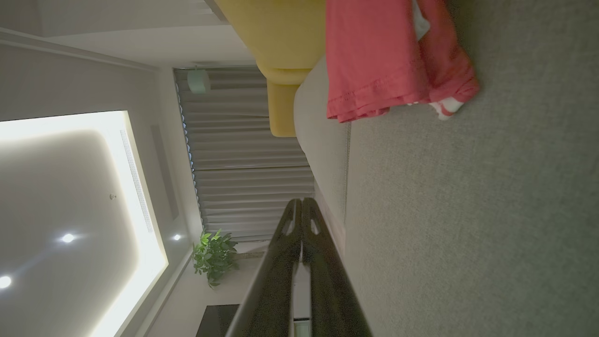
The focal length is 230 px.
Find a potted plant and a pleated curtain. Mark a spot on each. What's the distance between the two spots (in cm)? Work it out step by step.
Potted plant: pixel (213, 255), depth ≈ 334.6 cm
Pleated curtain: pixel (247, 155), depth ≈ 380.2 cm
Gap across the image ≈ 157.5 cm
Depth gap = 380.2 - 334.6 = 45.6 cm
Total distance = √(gap across the image² + depth gap²) = √(157.5² + 45.6²) = 164.0 cm
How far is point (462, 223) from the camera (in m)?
0.15
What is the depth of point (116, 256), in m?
2.66
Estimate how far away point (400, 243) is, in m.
0.22
